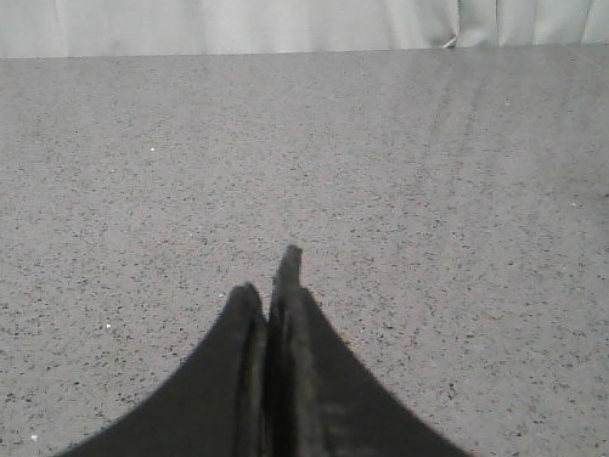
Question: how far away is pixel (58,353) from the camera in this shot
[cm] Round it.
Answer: 35 cm

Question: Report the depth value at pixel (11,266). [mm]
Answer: 411 mm

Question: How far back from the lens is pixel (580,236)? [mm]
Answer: 454 mm

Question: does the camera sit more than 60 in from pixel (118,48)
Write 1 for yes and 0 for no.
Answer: 0

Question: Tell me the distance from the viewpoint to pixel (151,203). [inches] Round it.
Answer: 19 in

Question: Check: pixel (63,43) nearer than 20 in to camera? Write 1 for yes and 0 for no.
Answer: 0

